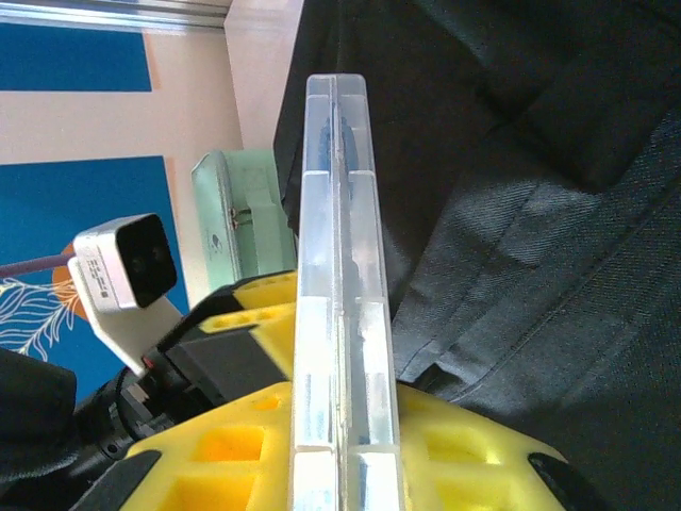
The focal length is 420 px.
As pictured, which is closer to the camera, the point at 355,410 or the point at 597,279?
the point at 355,410

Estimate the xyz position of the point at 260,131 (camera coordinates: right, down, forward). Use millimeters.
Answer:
(-119, -188, 632)

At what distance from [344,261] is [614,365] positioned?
149 millimetres

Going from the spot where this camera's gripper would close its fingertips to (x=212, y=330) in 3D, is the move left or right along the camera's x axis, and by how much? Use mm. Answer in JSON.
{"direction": "left", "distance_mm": 60}

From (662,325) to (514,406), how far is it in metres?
0.098

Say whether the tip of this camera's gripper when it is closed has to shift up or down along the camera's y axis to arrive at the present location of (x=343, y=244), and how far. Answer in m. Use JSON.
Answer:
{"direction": "up", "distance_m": 0.036}

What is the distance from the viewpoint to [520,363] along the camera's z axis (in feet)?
0.691

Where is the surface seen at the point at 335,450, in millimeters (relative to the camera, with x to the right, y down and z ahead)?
(0, 29, 62)

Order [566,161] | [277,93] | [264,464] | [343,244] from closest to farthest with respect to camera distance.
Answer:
[264,464] → [343,244] → [566,161] → [277,93]

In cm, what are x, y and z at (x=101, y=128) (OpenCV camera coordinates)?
(-37.7, -20.3, 66.0)

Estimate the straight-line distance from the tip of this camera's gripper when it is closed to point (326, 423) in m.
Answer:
0.031

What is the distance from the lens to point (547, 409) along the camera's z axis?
0.210 meters

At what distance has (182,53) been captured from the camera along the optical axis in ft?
2.355

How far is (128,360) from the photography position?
0.685 feet

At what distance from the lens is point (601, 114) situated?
0.133 metres

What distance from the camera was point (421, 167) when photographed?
201mm

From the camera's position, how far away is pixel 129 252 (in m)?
0.202

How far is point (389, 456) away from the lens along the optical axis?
2.42 inches

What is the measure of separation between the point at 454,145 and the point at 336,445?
15.6 centimetres

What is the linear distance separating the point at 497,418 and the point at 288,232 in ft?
1.239

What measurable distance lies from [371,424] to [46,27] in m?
0.814

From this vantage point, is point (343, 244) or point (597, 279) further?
point (597, 279)

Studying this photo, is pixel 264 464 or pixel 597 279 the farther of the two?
pixel 597 279

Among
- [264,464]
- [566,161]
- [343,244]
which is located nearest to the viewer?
[264,464]

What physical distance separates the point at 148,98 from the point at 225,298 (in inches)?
23.30

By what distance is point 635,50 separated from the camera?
12.8 centimetres

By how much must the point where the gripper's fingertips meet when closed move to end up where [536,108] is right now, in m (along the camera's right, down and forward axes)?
(0.068, -0.085, 0.052)
